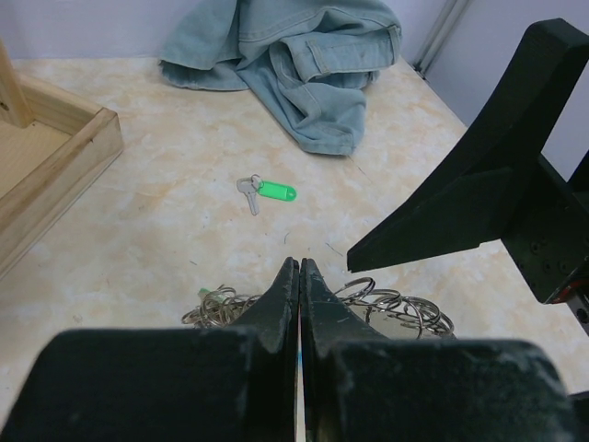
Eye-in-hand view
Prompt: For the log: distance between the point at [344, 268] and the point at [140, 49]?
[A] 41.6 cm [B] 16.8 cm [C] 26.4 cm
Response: [A]

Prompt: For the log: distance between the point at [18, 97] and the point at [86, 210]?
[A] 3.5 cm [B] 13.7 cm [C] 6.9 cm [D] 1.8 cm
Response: [B]

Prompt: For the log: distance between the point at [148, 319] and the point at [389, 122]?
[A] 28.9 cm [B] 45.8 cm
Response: [B]

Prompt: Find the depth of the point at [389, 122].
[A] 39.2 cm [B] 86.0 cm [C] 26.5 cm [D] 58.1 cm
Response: [D]

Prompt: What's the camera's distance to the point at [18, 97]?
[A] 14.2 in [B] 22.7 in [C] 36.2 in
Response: [A]

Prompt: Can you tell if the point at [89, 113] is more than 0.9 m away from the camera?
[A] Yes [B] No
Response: [B]

